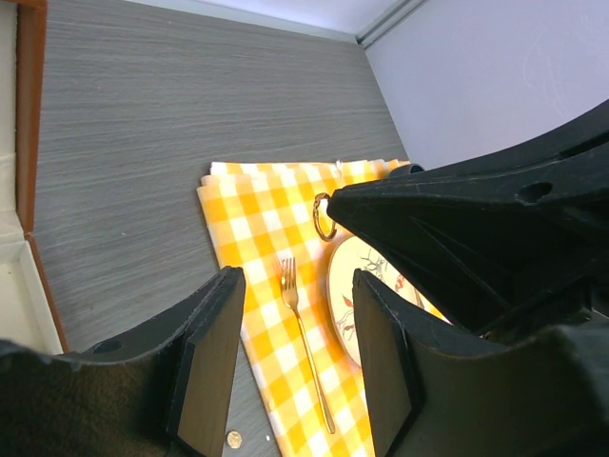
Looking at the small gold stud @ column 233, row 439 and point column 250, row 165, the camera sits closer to the small gold stud @ column 233, row 439.
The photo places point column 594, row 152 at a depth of 4 inches.
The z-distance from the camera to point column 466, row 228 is 5 inches.
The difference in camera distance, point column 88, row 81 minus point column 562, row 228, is 10 inches.
